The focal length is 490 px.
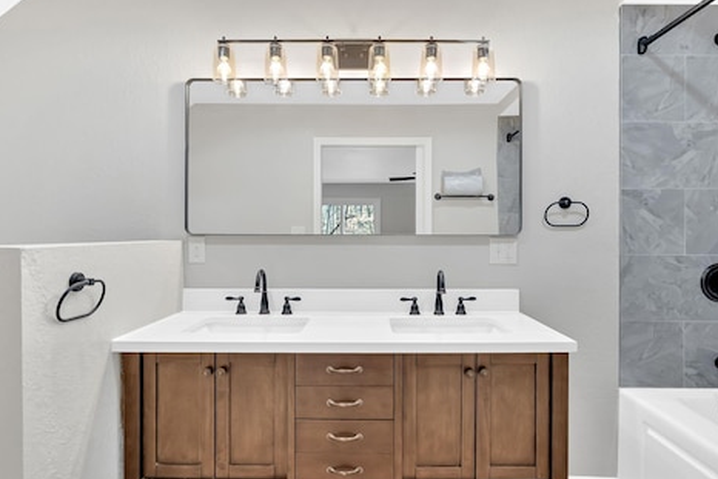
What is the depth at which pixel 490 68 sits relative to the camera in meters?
2.17

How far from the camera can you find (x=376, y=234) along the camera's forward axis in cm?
225

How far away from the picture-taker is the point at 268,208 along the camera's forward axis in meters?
2.24

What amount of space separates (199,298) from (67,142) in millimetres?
967

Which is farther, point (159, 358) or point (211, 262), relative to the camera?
point (211, 262)

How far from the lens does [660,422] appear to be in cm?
188

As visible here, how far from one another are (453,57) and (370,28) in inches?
16.2

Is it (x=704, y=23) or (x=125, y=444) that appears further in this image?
(x=704, y=23)

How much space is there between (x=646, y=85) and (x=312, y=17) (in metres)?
1.57

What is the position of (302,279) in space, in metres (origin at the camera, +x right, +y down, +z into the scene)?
(-0.26, 0.19, 2.28)

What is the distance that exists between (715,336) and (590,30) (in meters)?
1.51

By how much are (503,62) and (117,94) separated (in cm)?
181

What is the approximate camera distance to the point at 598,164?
222cm

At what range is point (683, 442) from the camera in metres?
1.72

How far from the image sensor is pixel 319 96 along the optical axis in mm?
2226

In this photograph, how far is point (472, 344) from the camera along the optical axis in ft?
5.35

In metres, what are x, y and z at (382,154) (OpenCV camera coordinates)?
(0.11, -0.39, 2.21)

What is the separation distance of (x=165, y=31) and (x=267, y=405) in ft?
5.77

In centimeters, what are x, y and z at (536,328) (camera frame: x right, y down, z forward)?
(69, 34, 186)

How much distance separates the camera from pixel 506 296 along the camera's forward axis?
2.23 metres

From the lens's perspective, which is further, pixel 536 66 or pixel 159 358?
pixel 536 66
